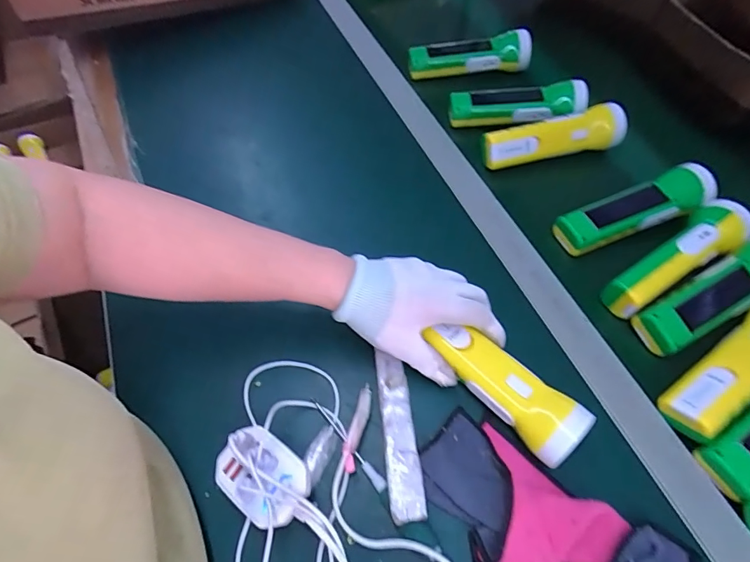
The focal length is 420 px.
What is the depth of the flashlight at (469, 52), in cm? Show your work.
Edges: (408, 68), (531, 48)
True size ≈ 18.4 cm
Size in the image = √((531 - 408)² + (68 - 48)²) = 125 px
Depth = focal length · true size / size in the image = 420 · 18.4 / 125 = 61.8 cm
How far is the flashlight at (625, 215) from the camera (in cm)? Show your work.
Edges: (558, 242), (714, 174)
True size ≈ 18.7 cm
Size in the image = √((714 - 558)² + (242 - 174)²) = 170 px
Depth = focal length · true size / size in the image = 420 · 18.7 / 170 = 46.2 cm
